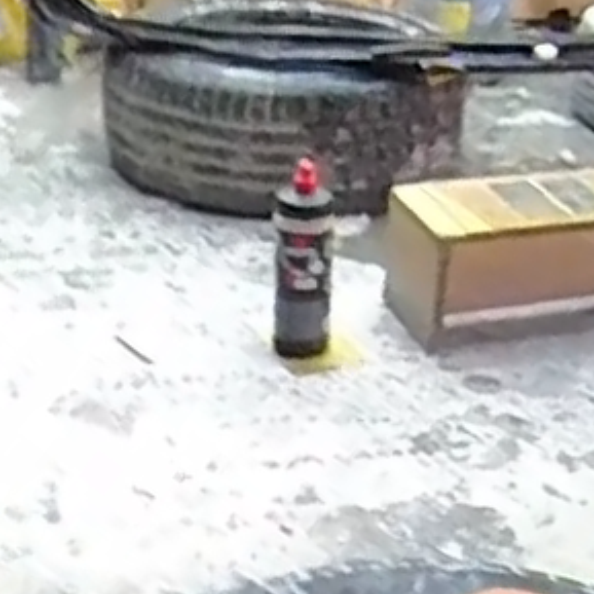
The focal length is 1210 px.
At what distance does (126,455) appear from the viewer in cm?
150.2

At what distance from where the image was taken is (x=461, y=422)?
1.584 m

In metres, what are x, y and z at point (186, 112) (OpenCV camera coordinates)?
(-0.191, -0.320, 2.121)

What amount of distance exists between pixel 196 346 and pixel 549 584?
2.843 feet

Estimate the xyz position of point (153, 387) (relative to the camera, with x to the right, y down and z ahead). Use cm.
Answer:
(-19.3, 12.2, 165.3)

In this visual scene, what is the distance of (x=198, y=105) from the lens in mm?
2092

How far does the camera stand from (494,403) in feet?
5.378

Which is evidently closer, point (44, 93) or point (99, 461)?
point (99, 461)

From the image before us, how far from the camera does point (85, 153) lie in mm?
2483

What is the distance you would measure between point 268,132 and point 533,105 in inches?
33.63

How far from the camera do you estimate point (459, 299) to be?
1.767 meters

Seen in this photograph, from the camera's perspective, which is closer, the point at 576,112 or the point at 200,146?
the point at 200,146

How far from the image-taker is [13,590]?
127.1 cm

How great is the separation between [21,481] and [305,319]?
468 mm

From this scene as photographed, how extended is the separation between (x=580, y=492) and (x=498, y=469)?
104 mm

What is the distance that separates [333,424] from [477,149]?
46.84 inches

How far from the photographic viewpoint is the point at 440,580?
37.65 inches

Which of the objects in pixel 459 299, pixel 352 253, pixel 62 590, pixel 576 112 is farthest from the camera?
pixel 576 112

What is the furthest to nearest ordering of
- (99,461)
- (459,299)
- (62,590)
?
(459,299)
(99,461)
(62,590)

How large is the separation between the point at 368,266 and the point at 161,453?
616mm

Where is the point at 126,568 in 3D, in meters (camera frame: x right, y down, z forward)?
(-0.181, 0.289, 1.309)

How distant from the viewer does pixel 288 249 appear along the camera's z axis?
1.672 m
